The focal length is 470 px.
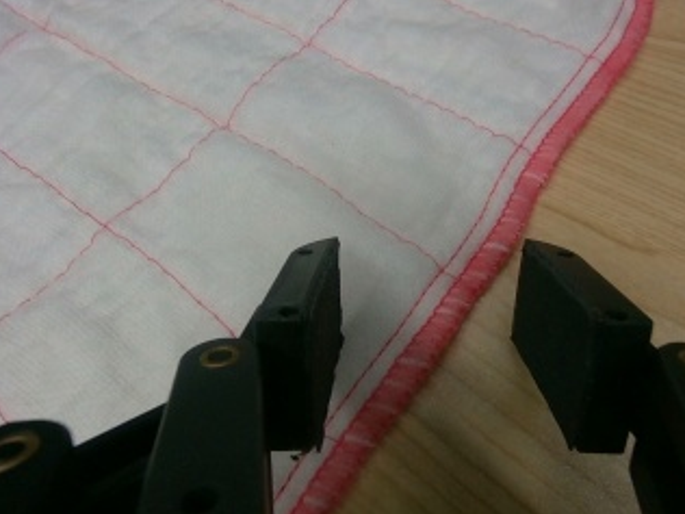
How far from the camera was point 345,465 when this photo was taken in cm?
10.0

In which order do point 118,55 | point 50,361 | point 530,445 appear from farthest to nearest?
point 118,55 > point 50,361 > point 530,445

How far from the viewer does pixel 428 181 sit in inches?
5.22

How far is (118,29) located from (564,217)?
0.174 meters

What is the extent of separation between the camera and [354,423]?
0.104 metres

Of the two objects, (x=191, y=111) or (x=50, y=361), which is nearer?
(x=50, y=361)

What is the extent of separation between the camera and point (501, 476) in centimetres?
9.4

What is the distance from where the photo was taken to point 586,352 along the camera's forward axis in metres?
0.066

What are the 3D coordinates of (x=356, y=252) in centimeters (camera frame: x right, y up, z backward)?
(0.4, 0.1, -12.5)

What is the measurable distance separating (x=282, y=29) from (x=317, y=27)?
0.013 m

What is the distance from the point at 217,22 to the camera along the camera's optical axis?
18.0 centimetres

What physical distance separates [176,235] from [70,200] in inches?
1.48

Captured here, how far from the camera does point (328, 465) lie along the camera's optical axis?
0.100 meters

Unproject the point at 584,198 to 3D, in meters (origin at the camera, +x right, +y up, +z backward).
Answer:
(0.066, 0.016, -0.123)

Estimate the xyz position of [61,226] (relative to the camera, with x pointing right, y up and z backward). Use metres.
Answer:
(-0.080, 0.009, -0.141)

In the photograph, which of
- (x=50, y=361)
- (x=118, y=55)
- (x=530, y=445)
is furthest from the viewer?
(x=118, y=55)

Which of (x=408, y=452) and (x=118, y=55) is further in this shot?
(x=118, y=55)

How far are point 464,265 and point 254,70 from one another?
0.331ft

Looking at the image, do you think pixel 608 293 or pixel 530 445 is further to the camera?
pixel 530 445

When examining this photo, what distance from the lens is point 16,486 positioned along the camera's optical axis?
5.2 cm

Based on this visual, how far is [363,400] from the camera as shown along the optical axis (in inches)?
4.17

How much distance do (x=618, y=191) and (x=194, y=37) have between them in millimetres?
153

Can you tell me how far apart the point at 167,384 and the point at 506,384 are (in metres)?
0.078
